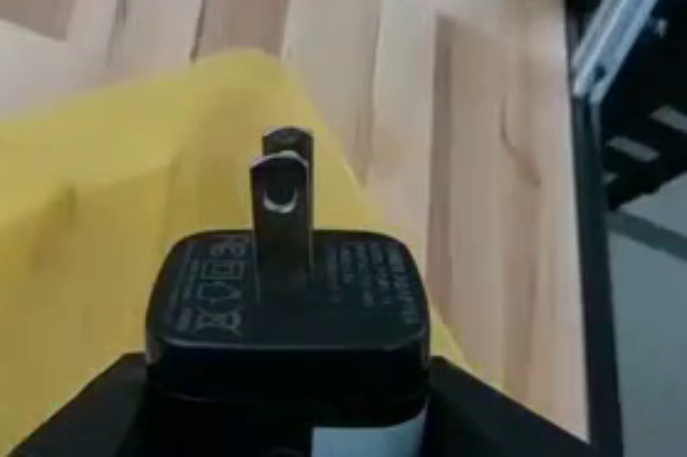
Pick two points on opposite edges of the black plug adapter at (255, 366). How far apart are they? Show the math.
Actual size ≈ 3.1 cm
Edge pixels: (147, 363), (429, 372)
Size in pixels = √((429 − 147)² + (372 − 363)²) = 282 px
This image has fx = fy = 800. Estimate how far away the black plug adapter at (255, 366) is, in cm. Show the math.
Distance from the camera = focal length × actual size ÷ size in pixels = 800 × 3.1 ÷ 282 = 8.8 cm
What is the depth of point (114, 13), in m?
0.366
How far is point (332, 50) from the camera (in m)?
0.411
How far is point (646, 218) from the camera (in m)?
1.853
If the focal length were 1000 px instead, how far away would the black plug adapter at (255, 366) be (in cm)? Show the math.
Distance from the camera = focal length × actual size ÷ size in pixels = 1000 × 3.1 ÷ 282 = 11.0 cm
